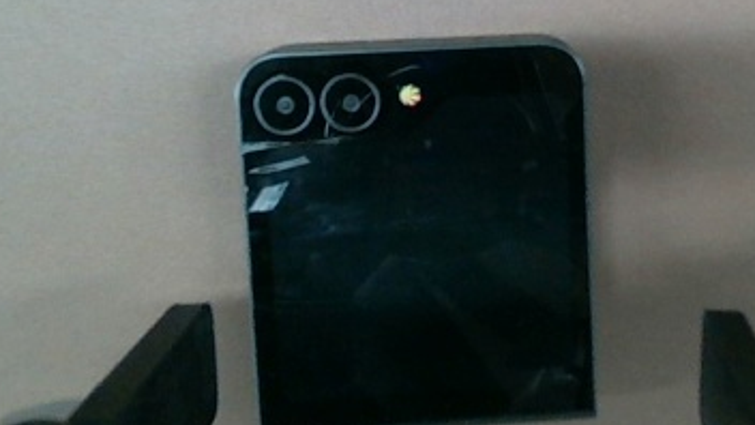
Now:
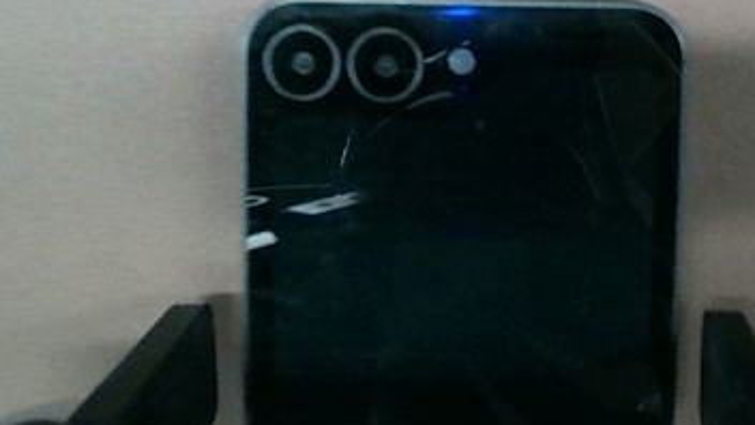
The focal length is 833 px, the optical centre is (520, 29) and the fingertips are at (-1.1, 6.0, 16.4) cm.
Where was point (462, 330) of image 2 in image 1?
[425, 300]
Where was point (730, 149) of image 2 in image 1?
[637, 127]
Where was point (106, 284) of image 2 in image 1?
[121, 280]
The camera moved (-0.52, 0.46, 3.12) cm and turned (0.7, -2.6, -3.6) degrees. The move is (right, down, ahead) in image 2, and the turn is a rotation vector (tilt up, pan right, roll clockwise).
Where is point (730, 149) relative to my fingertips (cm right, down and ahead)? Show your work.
Same point in image 1: (637, 127)
Lens distortion: small
Without the rotation = (637, 127) rotated by (-0.7, 2.6, 3.6) degrees = (669, 146)
Disparity in x = 669 - 730 = -61 px
Pixels from centre = 669 - 520 = 149 px
Depth = (focal length · move right - pixels from centre · move ahead) / disparity = (833 · (-0.52) - 149 · 3.12) / (-61) = (-433.16 - 464.88) / (-61) = -898.04 / (-61) = 14.7 cm
Right of the camera = (x - centre x) · depth / focal length = (730 - 520) · 14.7 / 833 = 3.7 cm
Down from the camera = (y - centre y) · depth / focal length = (149 - 29) · 14.7 / 833 = 2.1 cm
From the fingertips = (right, down, depth) - fingertips = (3.7, 2.1, 14.7) - (-1.1, 6.0, 16.4) = (4.8, -3.9, -1.7) cm
If I closed now, would that point be between the fingertips? no
